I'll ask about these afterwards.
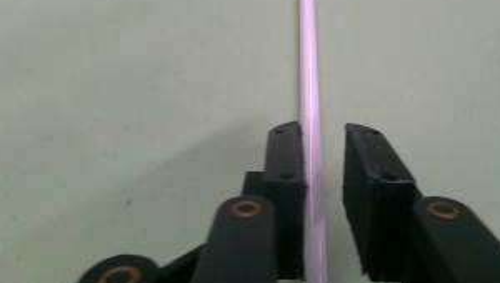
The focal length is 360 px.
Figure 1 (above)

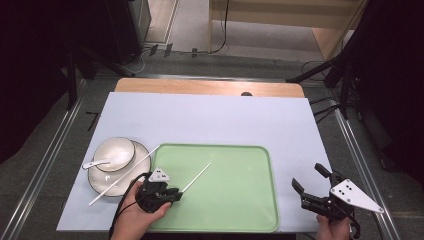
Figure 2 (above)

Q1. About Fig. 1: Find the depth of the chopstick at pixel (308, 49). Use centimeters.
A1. 13.2 cm or so.

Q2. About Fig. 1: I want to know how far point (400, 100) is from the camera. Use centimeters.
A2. That's 13.2 cm.

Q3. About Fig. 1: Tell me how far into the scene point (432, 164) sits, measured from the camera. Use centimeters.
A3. Estimated at 12.5 cm.

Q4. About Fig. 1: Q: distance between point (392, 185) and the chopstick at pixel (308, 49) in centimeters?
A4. Close to 7.4 cm.

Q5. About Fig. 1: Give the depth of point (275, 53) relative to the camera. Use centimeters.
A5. Roughly 13.0 cm from the viewpoint.

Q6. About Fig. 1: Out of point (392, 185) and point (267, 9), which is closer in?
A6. Point (392, 185), by the look of it.

